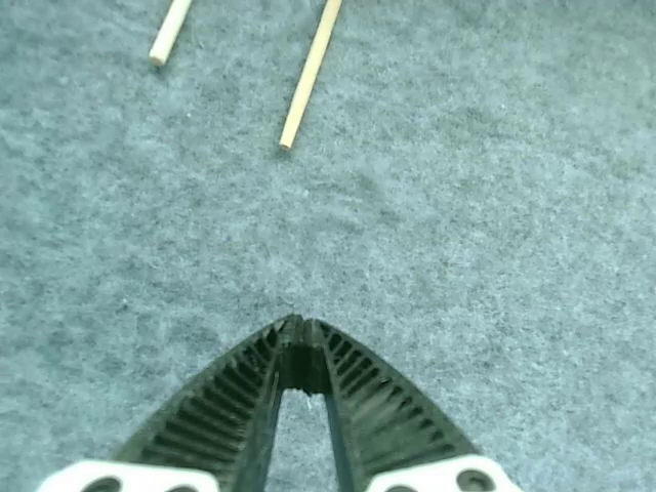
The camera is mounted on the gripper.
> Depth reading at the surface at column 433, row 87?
About 9.4 inches from the camera.
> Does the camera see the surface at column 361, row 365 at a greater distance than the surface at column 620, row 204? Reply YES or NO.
NO
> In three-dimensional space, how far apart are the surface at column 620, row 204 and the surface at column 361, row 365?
roughly 7.9 inches
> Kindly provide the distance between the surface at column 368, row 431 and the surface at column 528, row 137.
Around 7.9 inches, point to point.
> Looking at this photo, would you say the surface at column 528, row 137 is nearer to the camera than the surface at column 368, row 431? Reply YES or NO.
NO
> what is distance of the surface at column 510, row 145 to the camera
The surface at column 510, row 145 sits about 9.3 inches away.
